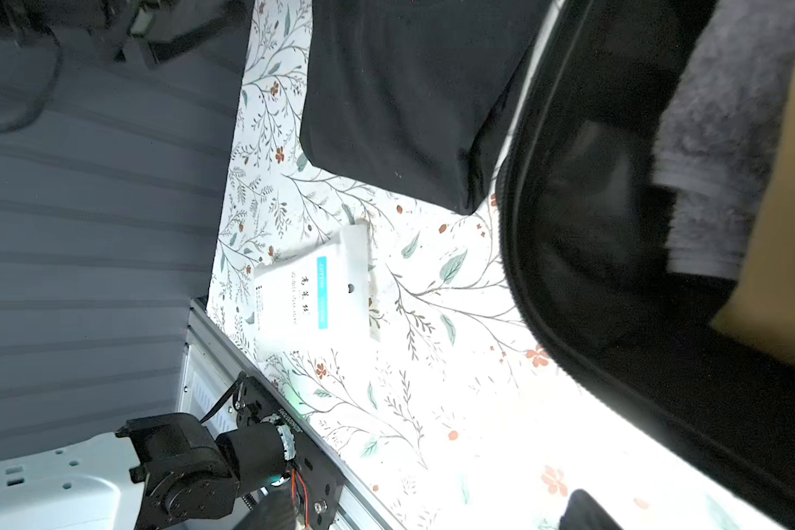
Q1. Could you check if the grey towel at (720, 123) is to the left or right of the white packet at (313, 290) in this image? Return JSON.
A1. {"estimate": "right"}

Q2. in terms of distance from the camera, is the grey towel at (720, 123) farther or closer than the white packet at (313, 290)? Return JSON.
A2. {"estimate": "closer"}

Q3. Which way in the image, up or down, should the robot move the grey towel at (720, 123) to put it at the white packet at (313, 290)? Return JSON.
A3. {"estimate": "down"}

